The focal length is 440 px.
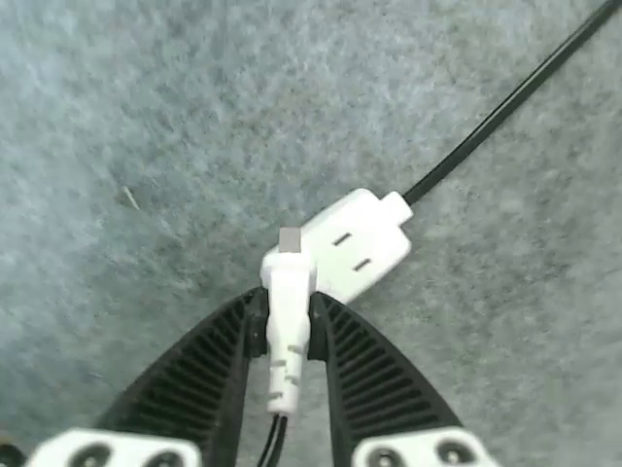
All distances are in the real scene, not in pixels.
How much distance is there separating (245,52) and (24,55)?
2.99 inches

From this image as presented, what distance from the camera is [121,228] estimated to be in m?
0.166

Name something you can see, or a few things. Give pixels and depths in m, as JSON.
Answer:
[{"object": "white two-prong plug", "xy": [288, 326], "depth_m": 0.123}, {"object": "grey worktop", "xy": [146, 118], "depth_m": 0.156}, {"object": "white outlet socket", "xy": [352, 242], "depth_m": 0.150}]

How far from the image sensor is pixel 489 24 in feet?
0.499

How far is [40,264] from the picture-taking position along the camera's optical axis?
168 millimetres

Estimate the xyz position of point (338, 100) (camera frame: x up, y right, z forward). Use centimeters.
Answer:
(4.8, 0.6, 15.7)

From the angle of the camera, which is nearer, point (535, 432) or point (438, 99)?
point (438, 99)

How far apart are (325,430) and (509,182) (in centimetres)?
12.8

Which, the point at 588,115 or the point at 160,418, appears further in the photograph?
the point at 588,115

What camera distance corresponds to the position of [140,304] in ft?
0.569

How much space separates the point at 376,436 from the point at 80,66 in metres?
0.151

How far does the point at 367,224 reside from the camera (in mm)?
149

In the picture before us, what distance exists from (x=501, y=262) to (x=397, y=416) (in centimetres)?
10.8

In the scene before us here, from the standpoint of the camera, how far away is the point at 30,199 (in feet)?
0.532

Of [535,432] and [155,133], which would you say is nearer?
[155,133]

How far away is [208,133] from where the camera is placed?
6.23 inches

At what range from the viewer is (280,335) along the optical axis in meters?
0.122

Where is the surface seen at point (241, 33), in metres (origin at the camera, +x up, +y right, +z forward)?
(0.069, -0.027, 0.150)
